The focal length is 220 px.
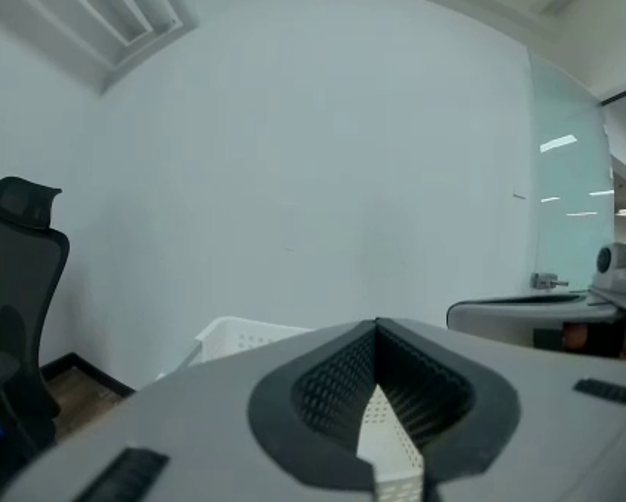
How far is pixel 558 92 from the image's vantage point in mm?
610

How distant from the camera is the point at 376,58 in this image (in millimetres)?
778

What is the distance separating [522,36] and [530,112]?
1.09 metres

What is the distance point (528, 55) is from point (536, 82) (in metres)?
0.20

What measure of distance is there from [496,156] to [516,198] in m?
0.24

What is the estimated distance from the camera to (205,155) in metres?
0.89

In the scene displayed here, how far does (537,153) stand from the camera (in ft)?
2.35

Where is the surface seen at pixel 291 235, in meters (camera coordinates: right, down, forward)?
(-0.084, -0.059, 0.889)

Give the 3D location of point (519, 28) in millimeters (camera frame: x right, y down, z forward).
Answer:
(1627, -1849, 765)

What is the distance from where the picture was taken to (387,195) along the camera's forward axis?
0.84 m

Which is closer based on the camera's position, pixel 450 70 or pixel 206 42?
pixel 450 70

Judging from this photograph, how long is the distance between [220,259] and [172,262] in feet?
0.74

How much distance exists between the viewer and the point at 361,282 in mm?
886

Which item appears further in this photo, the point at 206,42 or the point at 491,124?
the point at 206,42

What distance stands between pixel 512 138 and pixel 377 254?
94.8cm

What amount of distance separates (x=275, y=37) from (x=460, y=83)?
3.153 feet

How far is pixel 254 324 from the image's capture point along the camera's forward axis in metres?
0.39

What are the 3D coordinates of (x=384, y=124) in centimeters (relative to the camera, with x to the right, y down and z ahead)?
(28.5, -53.5, 81.1)

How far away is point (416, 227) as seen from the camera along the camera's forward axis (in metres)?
0.85

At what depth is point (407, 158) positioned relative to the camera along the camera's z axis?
819 millimetres
